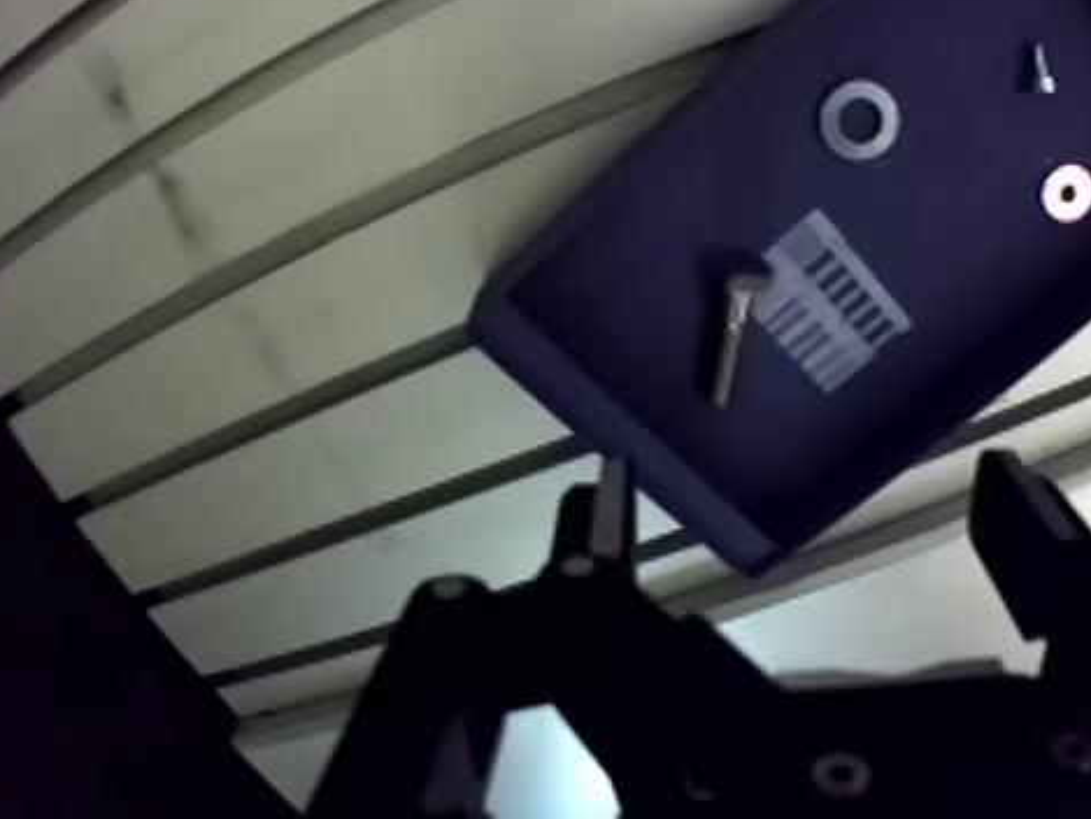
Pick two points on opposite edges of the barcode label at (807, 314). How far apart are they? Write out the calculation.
Physical span: about 3.6 cm
Edge pixels: (775, 343), (864, 265)
Apparent span = sqrt((864 - 775)^2 + (343 - 265)^2) = 118 px
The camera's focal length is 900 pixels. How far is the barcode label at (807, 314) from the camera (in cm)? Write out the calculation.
Distance from the camera = focal length * physical span / apparent span = 900 * 3.6 / 118 = 27.5 cm
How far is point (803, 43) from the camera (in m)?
0.23
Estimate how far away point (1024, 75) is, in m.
0.24
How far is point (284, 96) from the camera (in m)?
0.24
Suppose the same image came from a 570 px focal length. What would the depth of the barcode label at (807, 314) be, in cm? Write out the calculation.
Distance from the camera = focal length * physical span / apparent span = 570 * 3.6 / 118 = 17.4 cm
